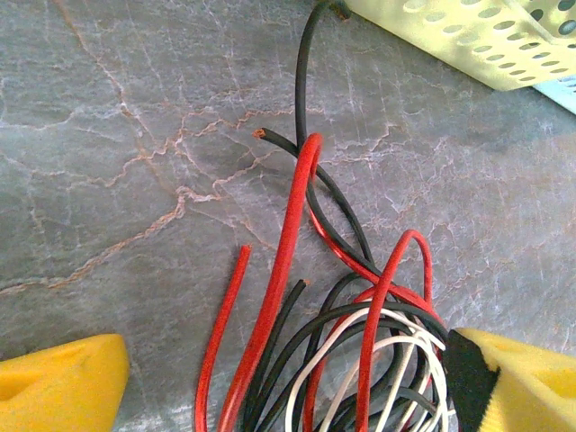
Q: Please report the distance between the lens and the spot at pixel (x=126, y=270). Report lengths in mm. Number only.
A: 97
Q: Estimate the camera's range to the spot at pixel (x=466, y=58). Report lengths in mm. Number only.
A: 184
Q: Give the depth of the spot at pixel (x=489, y=93) relative to the camera. Report lengths in mm. Number only.
A: 230
Q: Between the spot at pixel (x=93, y=152) and the spot at pixel (x=472, y=153), what's the distance (mm)? Number only.
A: 206
Q: Tell me how far into the scene the spot at pixel (x=341, y=277) sits, measured from the camera. Report lengths in mm. Number only.
A: 145
Q: Who's farther from the camera here, the spot at pixel (x=472, y=153) or the spot at pixel (x=93, y=152)?
A: spot at pixel (x=472, y=153)
Q: How much distance lies between the spot at pixel (x=194, y=216) and the spot at pixel (x=466, y=58), point to point (mm)? Number only.
A: 167
